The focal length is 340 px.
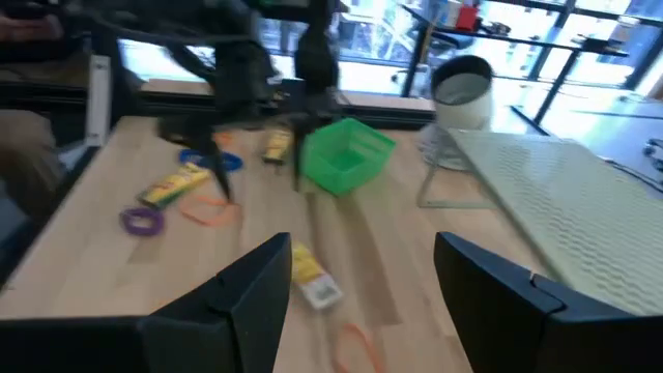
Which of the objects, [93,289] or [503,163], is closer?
[93,289]

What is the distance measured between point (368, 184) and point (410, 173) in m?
0.096

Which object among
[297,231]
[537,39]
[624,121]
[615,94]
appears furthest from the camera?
[615,94]

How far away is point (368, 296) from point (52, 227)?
385 mm

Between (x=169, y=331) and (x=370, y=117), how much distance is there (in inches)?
28.87

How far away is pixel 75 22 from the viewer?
1.091 metres

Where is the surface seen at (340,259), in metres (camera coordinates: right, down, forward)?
(0.003, 0.093, 0.427)

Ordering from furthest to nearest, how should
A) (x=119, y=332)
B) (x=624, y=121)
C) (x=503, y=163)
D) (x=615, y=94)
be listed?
(x=615, y=94), (x=624, y=121), (x=503, y=163), (x=119, y=332)

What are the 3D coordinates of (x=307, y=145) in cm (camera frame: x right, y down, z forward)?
(-5.2, -6.8, 56.0)

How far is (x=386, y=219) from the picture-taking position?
1.652 ft

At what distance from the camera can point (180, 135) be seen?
1.078 ft

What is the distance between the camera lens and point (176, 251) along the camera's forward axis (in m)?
0.398

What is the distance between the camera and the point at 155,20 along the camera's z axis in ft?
0.920

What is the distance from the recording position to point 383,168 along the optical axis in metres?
0.612

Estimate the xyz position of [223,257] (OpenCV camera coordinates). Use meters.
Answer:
(-0.138, 0.085, 0.402)

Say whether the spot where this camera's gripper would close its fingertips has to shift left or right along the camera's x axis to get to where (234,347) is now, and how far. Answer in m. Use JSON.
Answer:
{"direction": "left", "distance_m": 0.029}

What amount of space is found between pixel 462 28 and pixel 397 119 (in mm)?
1878

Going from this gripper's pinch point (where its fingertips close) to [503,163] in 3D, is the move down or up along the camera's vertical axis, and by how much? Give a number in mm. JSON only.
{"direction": "up", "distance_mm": 47}

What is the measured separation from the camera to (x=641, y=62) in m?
3.937

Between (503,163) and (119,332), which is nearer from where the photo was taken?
(119,332)

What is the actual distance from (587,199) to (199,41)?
43.2cm

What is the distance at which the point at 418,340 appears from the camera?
356 mm

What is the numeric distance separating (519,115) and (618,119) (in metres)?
1.256

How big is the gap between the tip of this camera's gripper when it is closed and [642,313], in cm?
27.4

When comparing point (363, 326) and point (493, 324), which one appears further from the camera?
point (363, 326)

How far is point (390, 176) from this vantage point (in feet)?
1.958

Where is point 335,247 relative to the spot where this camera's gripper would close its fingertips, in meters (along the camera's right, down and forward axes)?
(-0.015, 0.062, 0.334)
